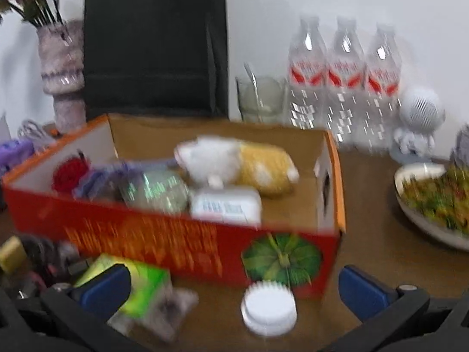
Q1. In image coordinates, must the white packet near (226,206) move up or down to reach the white ribbed cap near (269,310)?
A1. down

Q2. To put the green box near (142,288) where the white ribbed cap near (269,310) is, should it go right or left in the photo?
A2. right

Q3. If the white packet near (226,206) were picked up and set down at the green box near (142,288), which way would it have moved across the image: left or right?
A3. left

